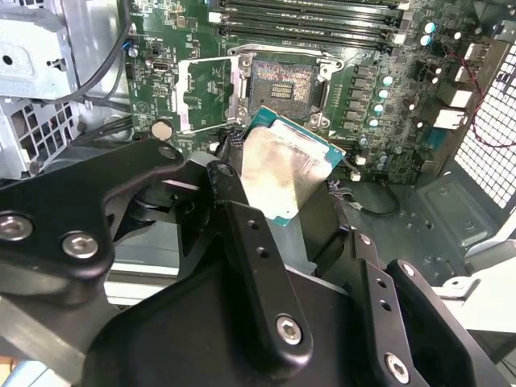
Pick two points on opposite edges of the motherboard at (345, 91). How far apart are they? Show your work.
Real size ≈ 30.4 cm
Edges: (130, 91), (474, 91)
Apparent size = 474 - 130 = 344 px
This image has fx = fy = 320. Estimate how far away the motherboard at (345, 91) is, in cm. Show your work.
Distance = focal length · real size / apparent size = 320 · 30.4 / 344 = 28.3 cm
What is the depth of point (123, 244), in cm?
23.7
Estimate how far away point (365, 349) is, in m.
0.069
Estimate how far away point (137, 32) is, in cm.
27.0
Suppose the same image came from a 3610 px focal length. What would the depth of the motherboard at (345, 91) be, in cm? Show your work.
Distance = focal length · real size / apparent size = 3610 · 30.4 / 344 = 319.0 cm
